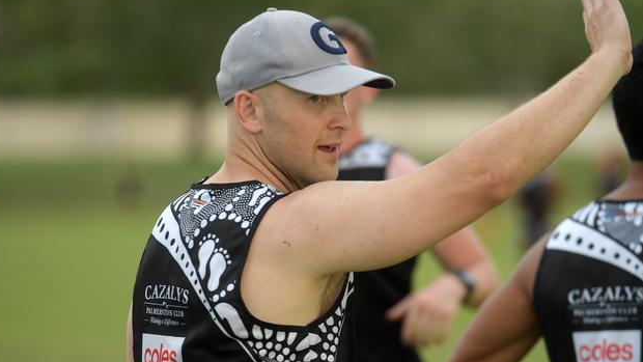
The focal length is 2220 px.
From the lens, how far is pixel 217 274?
5997mm

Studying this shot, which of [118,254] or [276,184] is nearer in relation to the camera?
[276,184]

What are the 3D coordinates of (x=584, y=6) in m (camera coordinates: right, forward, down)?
(0.70, 5.93, -0.47)

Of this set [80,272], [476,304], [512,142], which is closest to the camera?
[512,142]

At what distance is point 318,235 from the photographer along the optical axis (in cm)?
578

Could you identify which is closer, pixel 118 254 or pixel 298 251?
pixel 298 251

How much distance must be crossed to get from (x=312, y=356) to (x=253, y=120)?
733 millimetres

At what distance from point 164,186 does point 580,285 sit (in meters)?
69.8

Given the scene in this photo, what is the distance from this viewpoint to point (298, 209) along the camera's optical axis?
590cm

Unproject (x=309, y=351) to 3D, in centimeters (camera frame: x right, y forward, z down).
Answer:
(-3, 600, 46)

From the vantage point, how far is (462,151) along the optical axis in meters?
5.58

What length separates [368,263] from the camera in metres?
5.77

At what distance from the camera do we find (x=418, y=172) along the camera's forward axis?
5683mm

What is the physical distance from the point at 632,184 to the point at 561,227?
0.97 ft

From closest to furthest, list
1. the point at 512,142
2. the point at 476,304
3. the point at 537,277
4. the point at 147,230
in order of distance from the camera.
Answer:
1. the point at 512,142
2. the point at 537,277
3. the point at 476,304
4. the point at 147,230

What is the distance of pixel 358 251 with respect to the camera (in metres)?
5.73

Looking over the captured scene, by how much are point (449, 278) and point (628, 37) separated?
15.5 feet

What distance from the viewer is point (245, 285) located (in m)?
5.92

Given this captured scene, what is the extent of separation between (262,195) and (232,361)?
0.48 m

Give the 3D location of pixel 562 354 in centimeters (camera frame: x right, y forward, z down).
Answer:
(79, 726, 57)

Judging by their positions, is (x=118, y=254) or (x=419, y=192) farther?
(x=118, y=254)

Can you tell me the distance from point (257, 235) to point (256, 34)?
64 cm

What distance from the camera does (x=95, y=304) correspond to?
32.9 m
